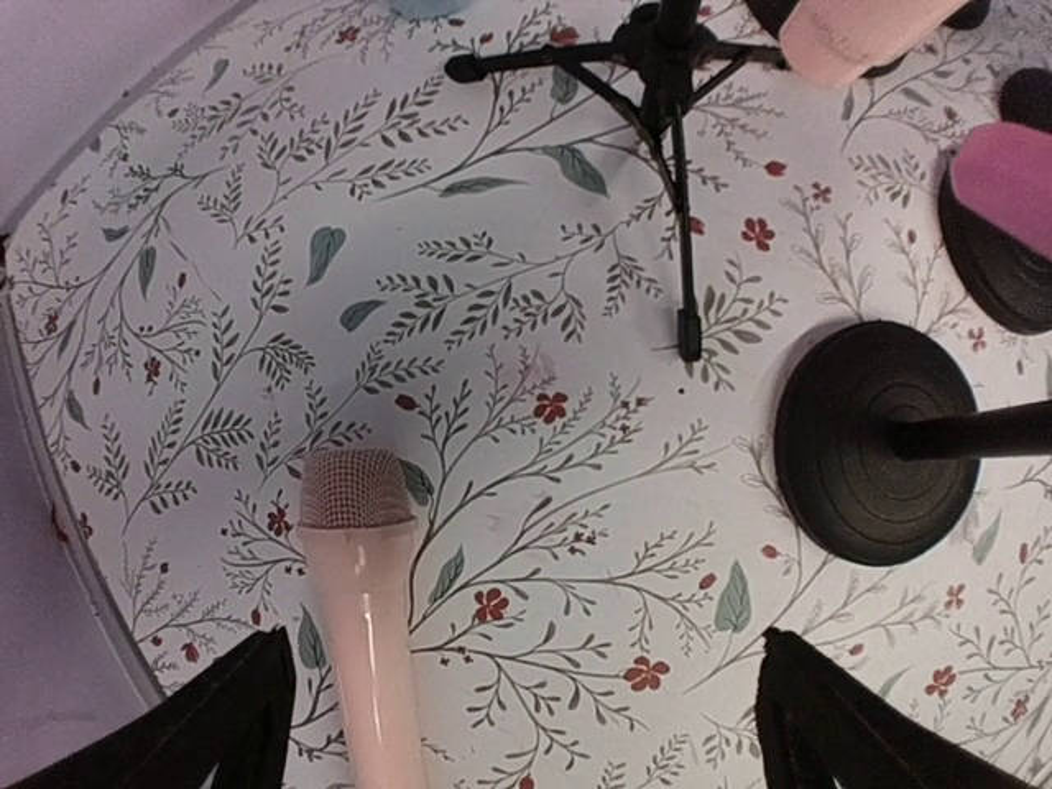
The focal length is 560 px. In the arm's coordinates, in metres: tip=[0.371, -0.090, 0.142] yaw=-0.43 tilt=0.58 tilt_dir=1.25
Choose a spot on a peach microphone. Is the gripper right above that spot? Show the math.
Peach microphone: at (355, 518)
Spot straight below the gripper: (546, 552)
Error right in the image ≈ -0.068 m
Error up in the image ≈ 0.017 m
Image right, in the arm's axes = (cos(yaw), sin(yaw)) = (cos(-0.43), sin(-0.43)) = (0.909, -0.417)
Image up, in the arm's axes = (-sin(yaw), cos(yaw)) = (0.417, 0.909)
Move = error right * image right + error up * image up = -0.068 * (0.909, -0.417) + 0.017 * (0.417, 0.909) = (-0.055, 0.044) m
Goal = tip + move = (0.371, -0.090) + (-0.055, 0.044) = (0.316, -0.046) m
Distance to move = sqrt((-0.055)^2 + 0.044^2) = 0.070 m
Lined up (within 0.02 m)? 0.070 >= 0.02, so no
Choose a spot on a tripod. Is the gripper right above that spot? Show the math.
Tripod: at (663, 41)
Spot straight below the gripper: (546, 552)
Error right in the image ≈ 0.048 m
Error up in the image ≈ 0.188 m
Image right, in the arm's axes = (cos(yaw), sin(yaw)) = (cos(-0.43), sin(-0.43)) = (0.909, -0.417)
Image up, in the arm's axes = (-sin(yaw), cos(yaw)) = (0.417, 0.909)
Move = error right * image right + error up * image up = 0.048 * (0.909, -0.417) + 0.188 * (0.417, 0.909) = (0.122, 0.151) m
Goal = tip + move = (0.371, -0.090) + (0.122, 0.151) = (0.493, 0.061) m
Distance to move = sqrt(0.122^2 + 0.151^2) = 0.194 m
Lined up (within 0.02 m)? 0.194 >= 0.02, so no
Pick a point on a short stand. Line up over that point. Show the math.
Short stand: at (881, 439)
Spot straight below the gripper: (546, 552)
Error right in the image ≈ 0.150 m
Error up in the image ≈ 0.045 m
Image right, in the arm's axes = (cos(yaw), sin(yaw)) = (cos(-0.43), sin(-0.43)) = (0.909, -0.417)
Image up, in the arm's axes = (-sin(yaw), cos(yaw)) = (0.417, 0.909)
Move = error right * image right + error up * image up = 0.150 * (0.909, -0.417) + 0.045 * (0.417, 0.909) = (0.155, -0.022) m
Goal = tip + move = (0.371, -0.090) + (0.155, -0.022) = (0.526, -0.112) m
Distance to move = sqrt(0.155^2 + (-0.022)^2) = 0.157 m
Lined up to begin with (within 0.02 m)? 0.157 >= 0.02, so no
